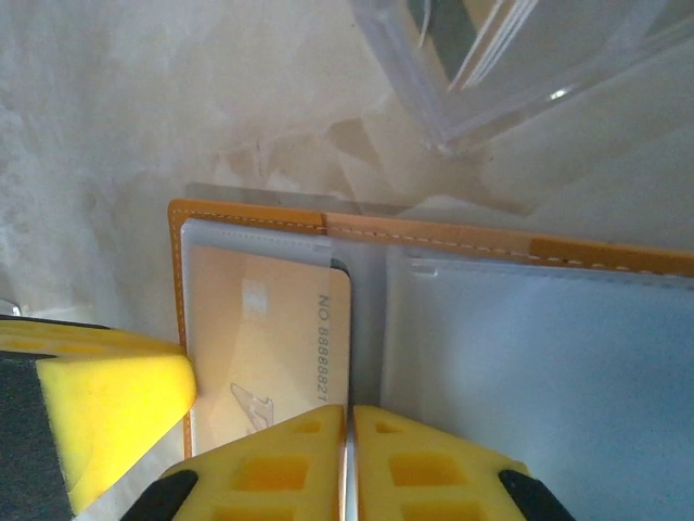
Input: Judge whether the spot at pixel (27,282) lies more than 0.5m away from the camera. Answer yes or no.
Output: no
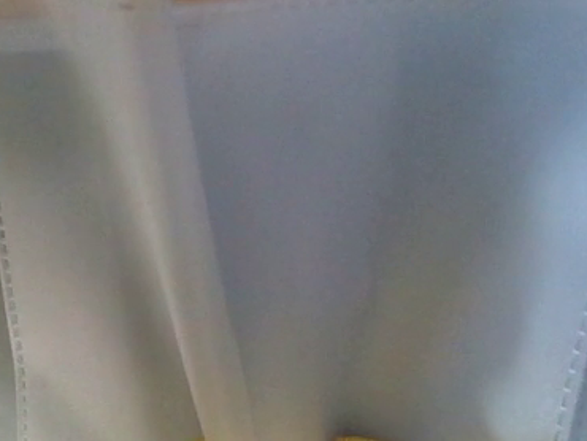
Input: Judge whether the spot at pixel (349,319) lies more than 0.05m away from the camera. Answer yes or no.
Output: yes
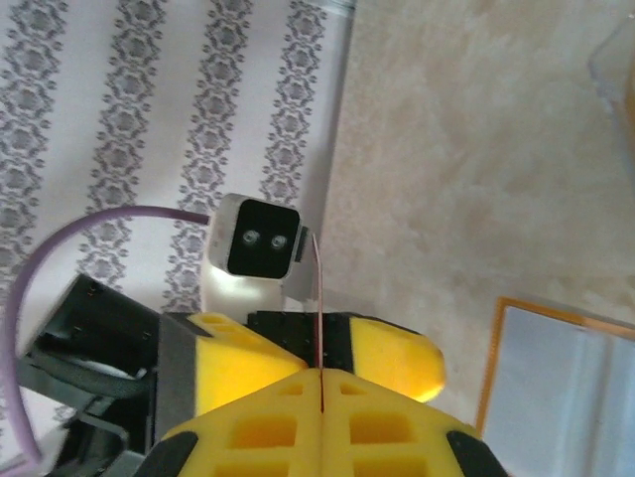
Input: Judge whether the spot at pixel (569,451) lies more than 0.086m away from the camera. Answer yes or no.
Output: yes
